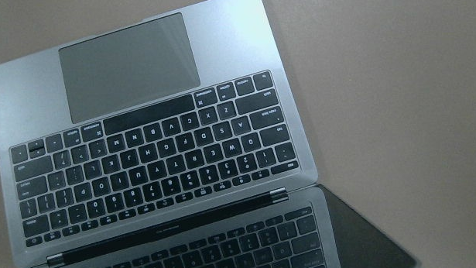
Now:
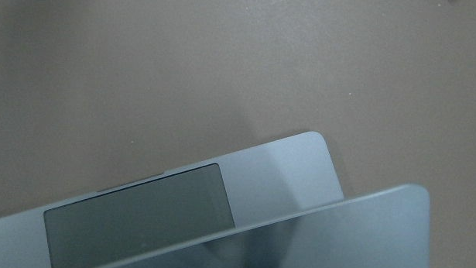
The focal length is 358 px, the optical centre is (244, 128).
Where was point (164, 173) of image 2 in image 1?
[142, 21]
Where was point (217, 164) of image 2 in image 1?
[180, 13]
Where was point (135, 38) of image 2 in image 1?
out of view
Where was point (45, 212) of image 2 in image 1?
[59, 50]
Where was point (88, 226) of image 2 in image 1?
[89, 58]
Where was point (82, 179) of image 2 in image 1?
[85, 30]
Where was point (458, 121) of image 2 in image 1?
out of view
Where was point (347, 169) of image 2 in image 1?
[277, 16]
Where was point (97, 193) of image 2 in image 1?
[95, 36]
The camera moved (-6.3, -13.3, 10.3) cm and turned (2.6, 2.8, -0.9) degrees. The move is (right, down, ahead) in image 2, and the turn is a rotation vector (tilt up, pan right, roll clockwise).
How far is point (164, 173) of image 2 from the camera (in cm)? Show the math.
Match in image 1: (142, 21)
Lens distortion: small
Corrected for the turn = (142, 21) rotated by (-2.6, -2.8, 0.9) degrees = (126, 35)
Parallax in y = 35 - 173 = -138 px
Pixels from centre = 35 - 128 = -93 px
Depth = (focal length * move down - pixels from centre * move ahead) / parallax = (358 * (-13.3) - (-93) * 10.3) / (-138) = (-4761.4 - (-957.9)) / (-138) = -3803.5 / (-138) = 27.6 cm
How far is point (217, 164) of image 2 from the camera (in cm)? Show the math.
Match in image 1: (180, 13)
Lens distortion: small
Corrected for the turn = (180, 13) rotated by (-2.6, -2.8, 0.9) degrees = (164, 29)
Parallax in y = 29 - 164 = -135 px
Pixels from centre = 29 - 128 = -99 px
Depth = (focal length * move down - pixels from centre * move ahead) / parallax = (358 * (-13.3) - (-99) * 10.3) / (-135) = (-4761.4 - (-1019.7)) / (-135) = -3741.7 / (-135) = 27.7 cm
